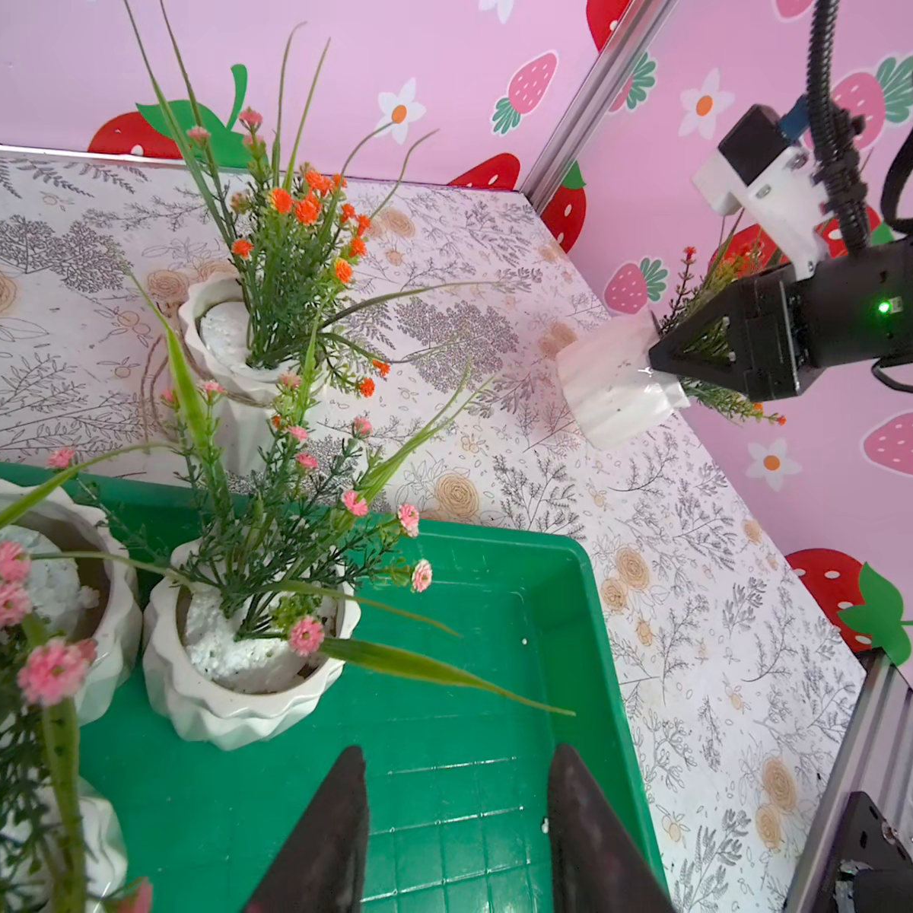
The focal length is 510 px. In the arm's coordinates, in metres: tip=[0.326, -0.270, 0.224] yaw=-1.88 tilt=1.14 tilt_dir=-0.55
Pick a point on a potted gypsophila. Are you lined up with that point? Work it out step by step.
Potted gypsophila: pixel (251, 616)
Going straight down, the gripper lands at: (271, 825)
Error right in the picture ≈ -0.035 m
Error up in the picture ≈ 0.064 m
Picture right, in the arm's axes = (cos(yaw), sin(yaw)) = (cos(-1.88), sin(-1.88)) = (-0.304, -0.953)
Picture up, in the arm's axes = (-sin(yaw), cos(yaw)) = (0.953, -0.304)
Move = error right × picture right + error up × picture up = -0.035 × (-0.304, -0.953) + 0.064 × (0.953, -0.304) = (0.072, 0.014) m
Target = tip + move = (0.326, -0.270) + (0.072, 0.014) = (0.398, -0.256) m
Distance to move = √(0.072² + 0.014²) = 0.073 m
Lined up (within 0.02 m)? 0.073 ≥ 0.02, so no
